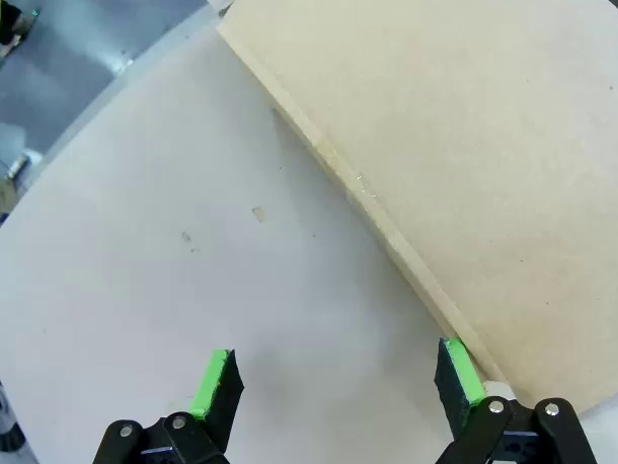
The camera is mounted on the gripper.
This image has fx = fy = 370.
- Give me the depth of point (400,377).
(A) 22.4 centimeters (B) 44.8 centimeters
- A
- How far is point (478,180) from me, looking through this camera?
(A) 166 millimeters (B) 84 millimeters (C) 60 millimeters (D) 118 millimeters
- D
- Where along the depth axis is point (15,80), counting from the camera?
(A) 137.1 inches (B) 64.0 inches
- B
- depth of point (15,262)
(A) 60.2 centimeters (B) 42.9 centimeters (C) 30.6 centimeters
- C
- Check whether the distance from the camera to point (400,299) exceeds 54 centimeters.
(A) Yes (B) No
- B
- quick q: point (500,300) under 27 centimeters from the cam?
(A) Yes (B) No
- A
